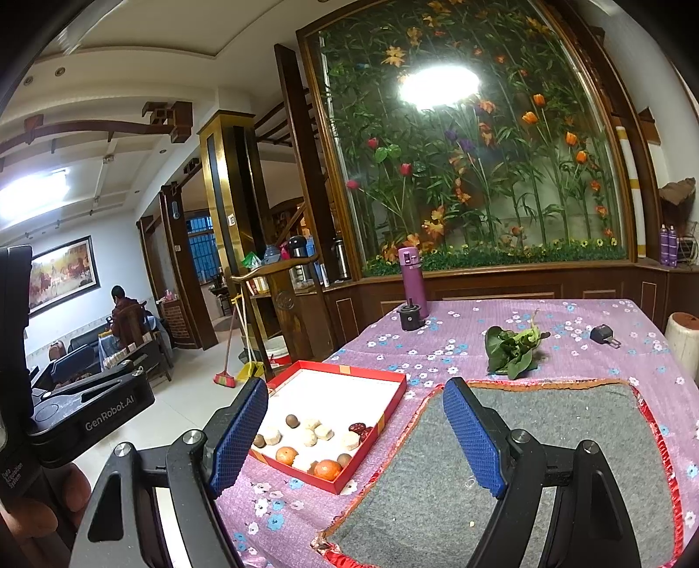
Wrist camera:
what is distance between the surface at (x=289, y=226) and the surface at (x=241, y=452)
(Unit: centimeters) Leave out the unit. 236.9
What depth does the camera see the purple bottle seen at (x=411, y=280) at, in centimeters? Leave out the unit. 80.4
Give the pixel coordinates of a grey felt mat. (x=566, y=417)
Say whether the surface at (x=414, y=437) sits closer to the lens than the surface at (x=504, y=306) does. Yes
